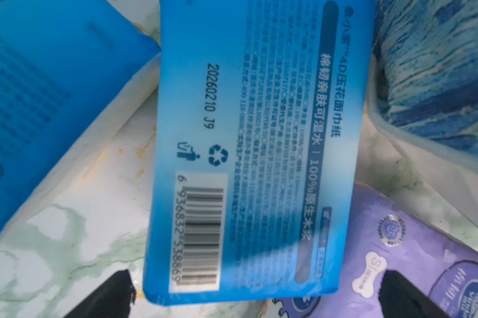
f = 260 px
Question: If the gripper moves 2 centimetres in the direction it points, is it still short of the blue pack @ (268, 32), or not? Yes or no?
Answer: Yes.

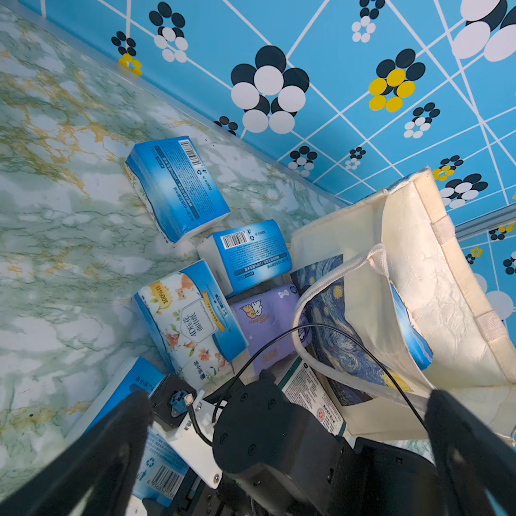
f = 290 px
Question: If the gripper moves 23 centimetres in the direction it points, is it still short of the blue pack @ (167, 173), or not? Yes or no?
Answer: Yes.

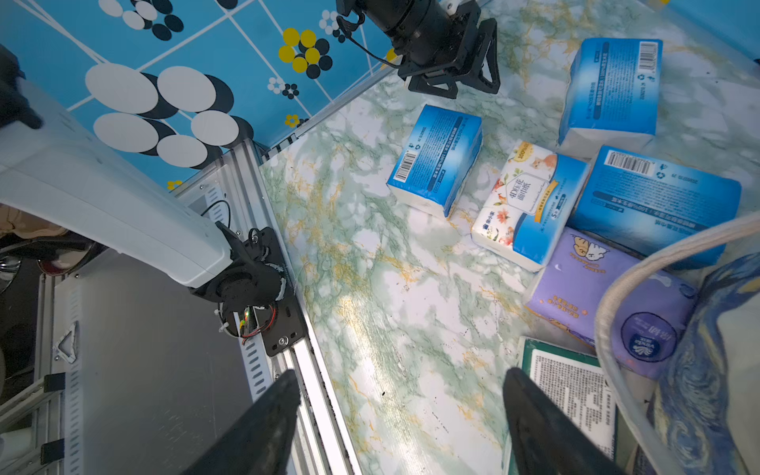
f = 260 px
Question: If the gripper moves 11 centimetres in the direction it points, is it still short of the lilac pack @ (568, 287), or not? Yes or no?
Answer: Yes.

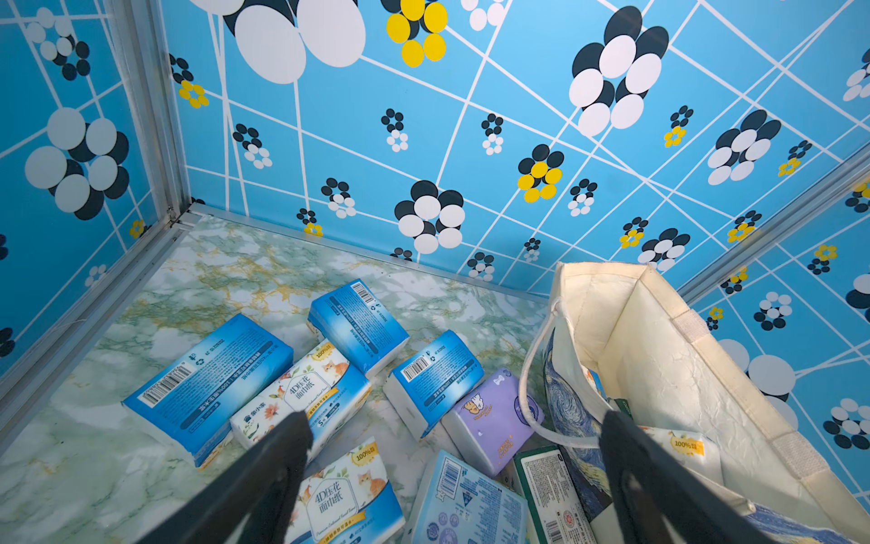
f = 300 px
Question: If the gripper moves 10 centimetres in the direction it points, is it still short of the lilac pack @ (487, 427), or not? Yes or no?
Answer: Yes.

